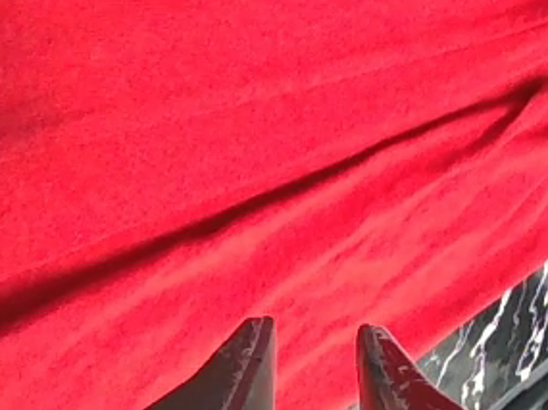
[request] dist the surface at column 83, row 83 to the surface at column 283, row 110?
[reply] 63 millimeters
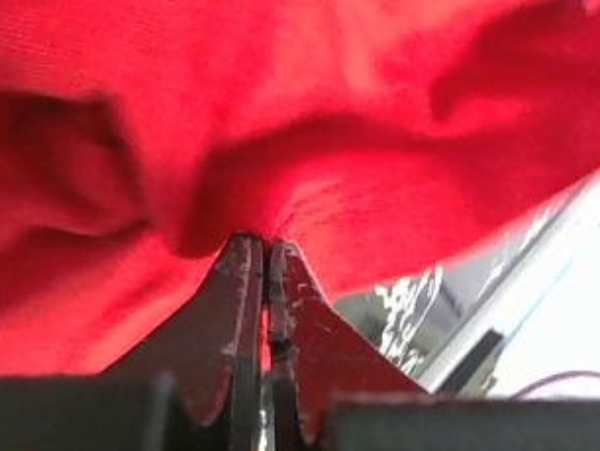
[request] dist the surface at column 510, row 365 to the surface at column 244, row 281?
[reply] 506 millimeters
